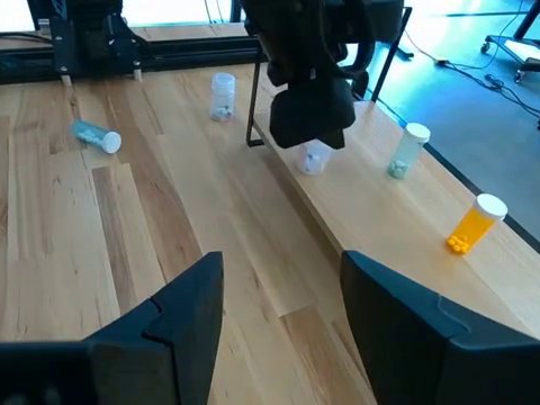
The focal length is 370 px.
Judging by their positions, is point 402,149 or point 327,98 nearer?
point 327,98

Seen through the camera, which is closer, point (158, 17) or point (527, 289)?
point (527, 289)

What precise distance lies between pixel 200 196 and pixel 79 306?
0.175 m

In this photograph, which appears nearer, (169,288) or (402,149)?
(169,288)

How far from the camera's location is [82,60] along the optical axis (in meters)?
0.547

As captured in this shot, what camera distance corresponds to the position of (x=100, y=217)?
1.249 ft

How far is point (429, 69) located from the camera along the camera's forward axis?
3.039 m

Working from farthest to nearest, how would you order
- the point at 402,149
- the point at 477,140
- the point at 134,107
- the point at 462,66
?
the point at 462,66, the point at 477,140, the point at 134,107, the point at 402,149

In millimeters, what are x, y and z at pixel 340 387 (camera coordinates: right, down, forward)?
(58, 153, 303)

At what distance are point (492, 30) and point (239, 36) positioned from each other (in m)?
4.121

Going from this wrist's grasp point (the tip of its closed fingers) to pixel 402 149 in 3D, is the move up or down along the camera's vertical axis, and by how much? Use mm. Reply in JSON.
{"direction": "up", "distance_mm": 78}

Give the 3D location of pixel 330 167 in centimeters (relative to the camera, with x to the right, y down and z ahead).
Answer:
(7.0, -4.1, 43.0)

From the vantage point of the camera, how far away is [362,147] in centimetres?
46.7

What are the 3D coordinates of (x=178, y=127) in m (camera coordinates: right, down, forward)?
(-0.131, -0.106, 0.513)

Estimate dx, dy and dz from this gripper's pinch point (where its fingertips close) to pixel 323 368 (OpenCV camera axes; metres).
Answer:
(0.040, 0.123, 0.202)

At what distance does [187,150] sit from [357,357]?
0.320m

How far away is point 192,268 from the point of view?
91 millimetres

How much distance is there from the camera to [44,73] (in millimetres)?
536

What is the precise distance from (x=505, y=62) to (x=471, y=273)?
380.2cm

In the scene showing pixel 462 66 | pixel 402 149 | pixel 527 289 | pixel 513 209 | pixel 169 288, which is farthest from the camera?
pixel 462 66

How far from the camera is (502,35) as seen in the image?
12.155ft

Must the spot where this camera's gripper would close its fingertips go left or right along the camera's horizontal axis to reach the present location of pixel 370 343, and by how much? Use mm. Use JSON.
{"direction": "right", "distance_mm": 18}

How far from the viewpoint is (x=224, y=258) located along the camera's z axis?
372 millimetres

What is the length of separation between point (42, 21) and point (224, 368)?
0.718 meters

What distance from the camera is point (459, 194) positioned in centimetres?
43.3

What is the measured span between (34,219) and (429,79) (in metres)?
3.108

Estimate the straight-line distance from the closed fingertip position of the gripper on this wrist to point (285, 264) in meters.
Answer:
0.274
